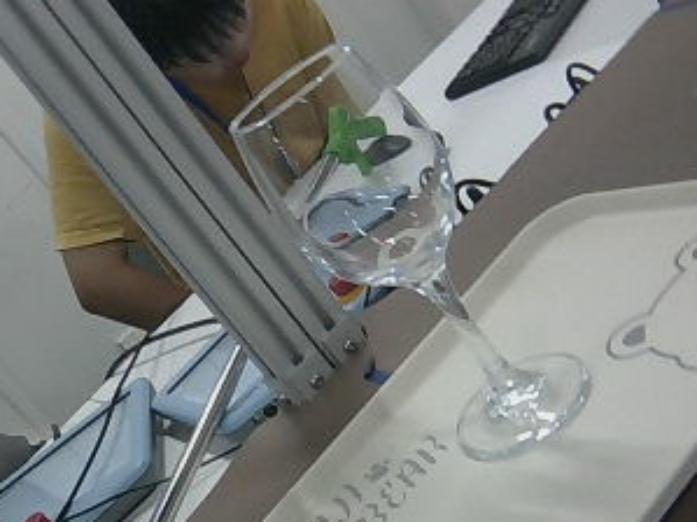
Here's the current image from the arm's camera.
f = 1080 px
The spot at pixel (602, 222) lies at roughly 647 millimeters from the camera.
The spot at pixel (541, 369) appears at a camera distance of 554 millimeters.
Of the spot at pixel (294, 306) and the spot at pixel (539, 12), the one with the larger depth is the spot at pixel (539, 12).
